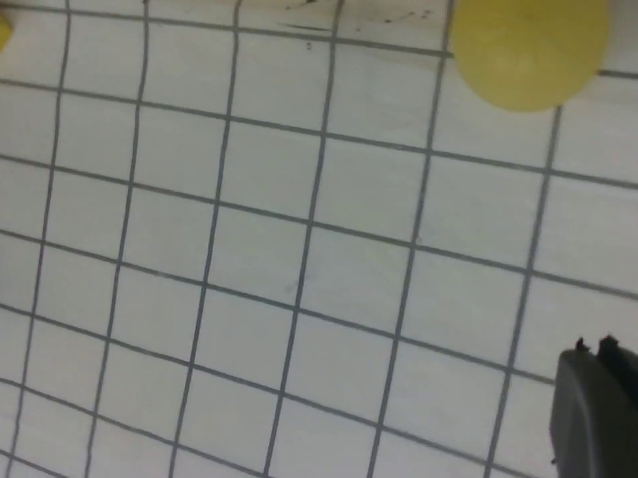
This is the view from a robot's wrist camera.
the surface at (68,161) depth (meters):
0.352
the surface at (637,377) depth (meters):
0.092
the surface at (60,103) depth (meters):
0.352
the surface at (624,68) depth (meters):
0.223
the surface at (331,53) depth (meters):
0.276
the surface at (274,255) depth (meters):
0.295
